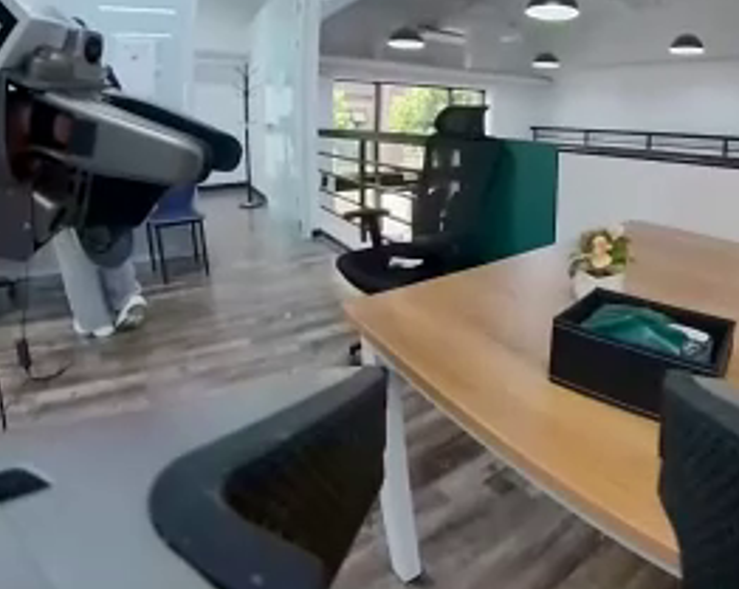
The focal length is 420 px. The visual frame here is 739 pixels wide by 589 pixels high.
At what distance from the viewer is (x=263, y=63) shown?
4.47 meters

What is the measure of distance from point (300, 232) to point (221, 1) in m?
2.86

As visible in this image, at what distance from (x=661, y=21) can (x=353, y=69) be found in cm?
471.7

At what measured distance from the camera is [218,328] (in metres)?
2.54

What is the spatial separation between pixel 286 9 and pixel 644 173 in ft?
12.87

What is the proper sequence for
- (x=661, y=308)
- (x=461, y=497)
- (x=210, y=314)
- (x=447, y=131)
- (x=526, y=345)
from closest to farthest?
(x=661, y=308) → (x=526, y=345) → (x=461, y=497) → (x=447, y=131) → (x=210, y=314)

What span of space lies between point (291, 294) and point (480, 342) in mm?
2379

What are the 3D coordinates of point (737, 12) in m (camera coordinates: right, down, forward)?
(4.832, -3.690, 3.393)

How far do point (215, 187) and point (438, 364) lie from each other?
19.081 ft

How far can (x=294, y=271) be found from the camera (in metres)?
3.34

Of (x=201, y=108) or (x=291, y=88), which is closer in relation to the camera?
(x=291, y=88)

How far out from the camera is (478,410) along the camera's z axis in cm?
51.7

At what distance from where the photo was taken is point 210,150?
0.28 meters

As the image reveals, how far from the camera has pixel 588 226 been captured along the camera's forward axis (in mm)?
1430

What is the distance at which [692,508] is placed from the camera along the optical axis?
0.219ft

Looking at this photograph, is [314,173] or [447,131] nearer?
[447,131]

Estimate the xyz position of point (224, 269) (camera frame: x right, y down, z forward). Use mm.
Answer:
(-1104, -162, 3429)

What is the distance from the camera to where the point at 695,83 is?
431.0 centimetres

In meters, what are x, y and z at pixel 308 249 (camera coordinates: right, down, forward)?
(-0.520, -0.371, 3.808)

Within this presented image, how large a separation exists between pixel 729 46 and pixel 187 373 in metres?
6.87

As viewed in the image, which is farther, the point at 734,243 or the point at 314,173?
the point at 314,173

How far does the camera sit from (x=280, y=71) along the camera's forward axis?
158.75 inches

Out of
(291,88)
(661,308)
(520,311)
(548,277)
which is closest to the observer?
(661,308)
